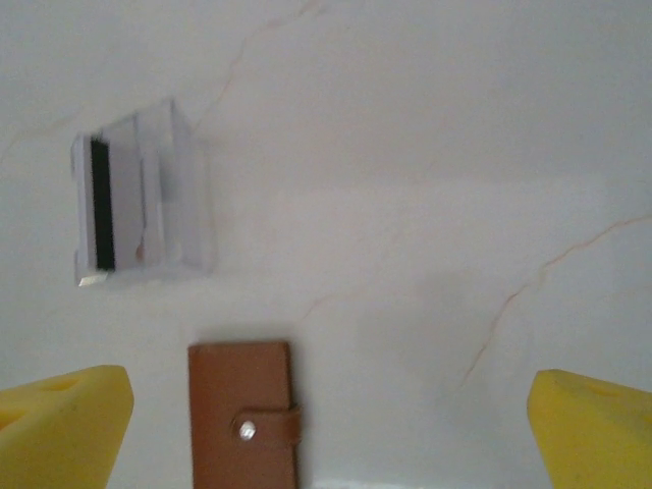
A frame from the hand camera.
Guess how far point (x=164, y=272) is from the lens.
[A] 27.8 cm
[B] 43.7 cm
[A]
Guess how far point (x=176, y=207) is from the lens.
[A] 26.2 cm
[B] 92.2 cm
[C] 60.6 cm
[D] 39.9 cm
[A]
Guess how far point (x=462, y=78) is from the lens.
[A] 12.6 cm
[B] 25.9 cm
[B]
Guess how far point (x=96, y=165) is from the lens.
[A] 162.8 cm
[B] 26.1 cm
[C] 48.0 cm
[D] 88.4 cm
[B]
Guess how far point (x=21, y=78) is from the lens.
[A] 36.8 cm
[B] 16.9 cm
[A]
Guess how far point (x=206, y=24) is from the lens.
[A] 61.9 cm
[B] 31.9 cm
[B]
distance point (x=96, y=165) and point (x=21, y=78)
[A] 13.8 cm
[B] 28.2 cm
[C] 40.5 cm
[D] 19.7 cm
[D]
